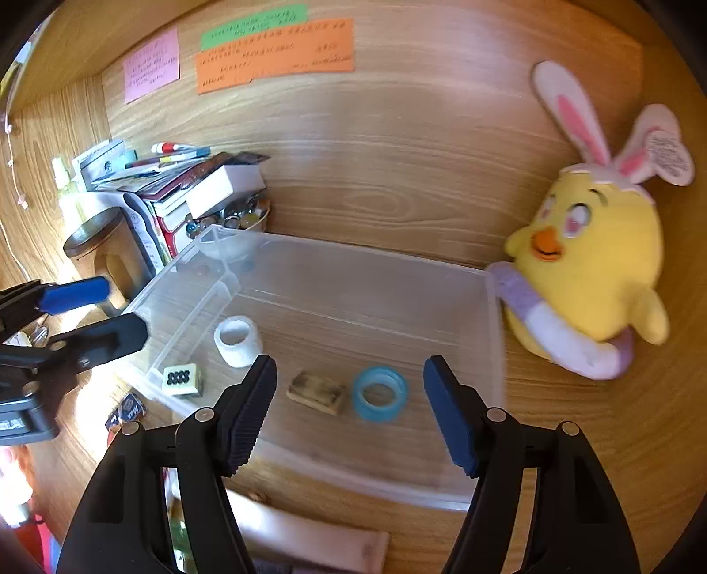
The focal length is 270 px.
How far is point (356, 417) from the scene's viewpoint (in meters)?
0.19

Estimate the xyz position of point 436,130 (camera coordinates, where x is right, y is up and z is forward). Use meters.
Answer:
(0.088, 0.162, 0.226)

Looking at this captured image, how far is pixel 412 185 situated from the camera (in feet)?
0.90

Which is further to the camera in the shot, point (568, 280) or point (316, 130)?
point (316, 130)

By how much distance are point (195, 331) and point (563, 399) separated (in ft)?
1.15

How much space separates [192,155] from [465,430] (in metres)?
0.38

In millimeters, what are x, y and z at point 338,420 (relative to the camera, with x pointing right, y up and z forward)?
(-7, -92, 184)

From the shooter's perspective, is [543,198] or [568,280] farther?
[543,198]

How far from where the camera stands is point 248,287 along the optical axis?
0.28 meters

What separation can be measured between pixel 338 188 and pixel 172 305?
21.7cm

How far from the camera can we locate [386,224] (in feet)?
1.04

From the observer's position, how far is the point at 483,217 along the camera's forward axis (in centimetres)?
27.2

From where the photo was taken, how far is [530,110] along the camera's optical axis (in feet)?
0.57

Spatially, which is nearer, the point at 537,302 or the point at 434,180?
the point at 537,302

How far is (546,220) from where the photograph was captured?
6.93 inches

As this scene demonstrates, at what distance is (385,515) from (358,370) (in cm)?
11.7

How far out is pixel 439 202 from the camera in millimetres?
279

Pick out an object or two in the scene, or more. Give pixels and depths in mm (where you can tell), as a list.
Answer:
- small brownish block (316, 390): 186 mm
- blue ring (379, 392)
